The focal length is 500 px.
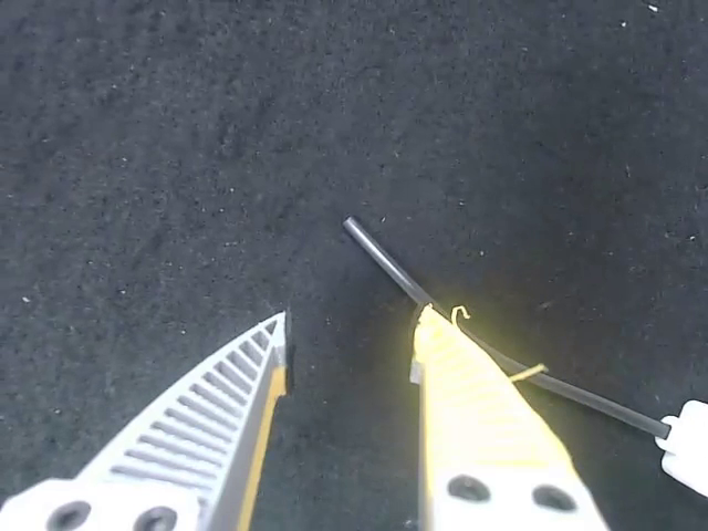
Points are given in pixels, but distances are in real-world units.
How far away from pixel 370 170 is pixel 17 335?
0.392 feet

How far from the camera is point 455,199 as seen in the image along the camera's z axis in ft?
0.555

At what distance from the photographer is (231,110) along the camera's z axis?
0.525 ft

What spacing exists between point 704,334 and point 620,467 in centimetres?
5.5

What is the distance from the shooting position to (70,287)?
0.503ft

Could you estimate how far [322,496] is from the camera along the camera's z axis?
0.161 m

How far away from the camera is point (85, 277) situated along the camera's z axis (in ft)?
0.505

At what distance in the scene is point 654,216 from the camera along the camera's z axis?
177mm

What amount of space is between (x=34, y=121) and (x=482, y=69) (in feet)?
0.473

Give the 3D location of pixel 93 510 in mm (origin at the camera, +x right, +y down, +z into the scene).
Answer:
(-34, 34, 68)

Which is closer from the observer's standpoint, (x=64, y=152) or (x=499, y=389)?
(x=499, y=389)

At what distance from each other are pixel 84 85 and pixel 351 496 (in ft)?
0.502

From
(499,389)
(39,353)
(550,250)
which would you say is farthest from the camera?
(550,250)

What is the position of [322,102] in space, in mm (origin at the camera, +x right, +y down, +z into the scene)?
(-6, -51, 164)

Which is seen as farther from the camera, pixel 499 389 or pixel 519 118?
pixel 519 118

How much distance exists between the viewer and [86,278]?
0.505 feet

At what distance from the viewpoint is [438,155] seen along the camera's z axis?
169mm
